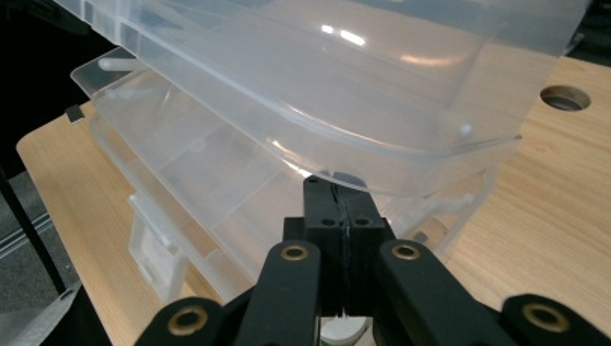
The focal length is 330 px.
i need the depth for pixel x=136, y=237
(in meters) 0.260 m from the camera.
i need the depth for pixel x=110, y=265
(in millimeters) Somewhere near 322 mm.
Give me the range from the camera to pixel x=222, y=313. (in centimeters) The camera is 5.6 cm from pixel x=222, y=313.
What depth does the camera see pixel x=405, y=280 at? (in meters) 0.061 m, roughly.
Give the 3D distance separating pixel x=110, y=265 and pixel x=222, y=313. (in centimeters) It comes to 32.8 cm.
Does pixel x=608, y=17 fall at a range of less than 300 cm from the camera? yes
